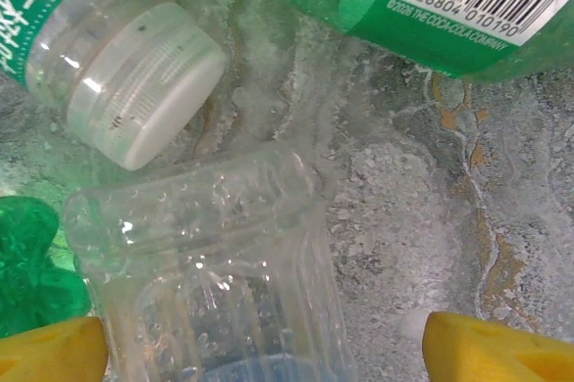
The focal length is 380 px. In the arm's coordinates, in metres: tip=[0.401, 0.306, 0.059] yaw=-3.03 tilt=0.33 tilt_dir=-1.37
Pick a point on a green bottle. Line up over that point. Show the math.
Green bottle: pixel (479, 17)
Going straight down, the gripper lands at: (268, 272)
Error right in the picture ≈ 0.043 m
Error up in the picture ≈ 0.069 m
Picture right, in the arm's axes = (cos(yaw), sin(yaw)) = (cos(-3.03), sin(-3.03)) = (-0.994, -0.111)
Picture up, in the arm's axes = (-sin(yaw), cos(yaw)) = (0.111, -0.994)
Move = error right × picture right + error up × picture up = 0.043 × (-0.994, -0.111) + 0.069 × (0.111, -0.994) = (-0.035, -0.073) m
New position = tip + move = (0.401, 0.306) + (-0.035, -0.073) = (0.366, 0.233) m
Distance to move = √((-0.035)² + (-0.073)²) = 0.081 m
Lined up already (within 0.02 m)? 0.081 ≥ 0.02, so no
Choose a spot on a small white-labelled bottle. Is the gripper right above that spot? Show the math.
Small white-labelled bottle: pixel (108, 53)
Going straight down, the gripper lands at: (268, 272)
Error right in the picture ≈ -0.030 m
Error up in the picture ≈ 0.065 m
Picture right, in the arm's axes = (cos(yaw), sin(yaw)) = (cos(-3.03), sin(-3.03)) = (-0.994, -0.111)
Picture up, in the arm's axes = (-sin(yaw), cos(yaw)) = (0.111, -0.994)
Move = error right × picture right + error up × picture up = -0.030 × (-0.994, -0.111) + 0.065 × (0.111, -0.994) = (0.037, -0.061) m
New position = tip + move = (0.401, 0.306) + (0.037, -0.061) = (0.438, 0.245) m
Distance to move = √(0.037² + (-0.061)²) = 0.071 m
Lined up (within 0.02 m)? 0.071 ≥ 0.02, so no
